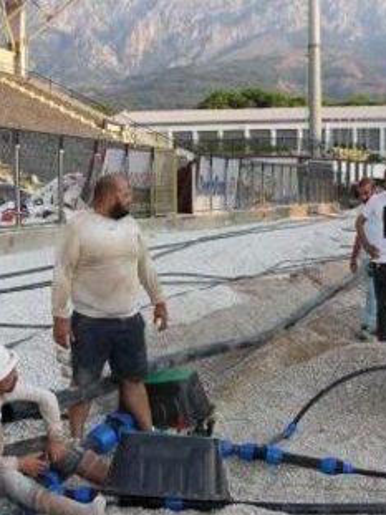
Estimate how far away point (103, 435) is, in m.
6.053
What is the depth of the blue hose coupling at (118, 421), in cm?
633.2
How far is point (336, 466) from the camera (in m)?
5.859
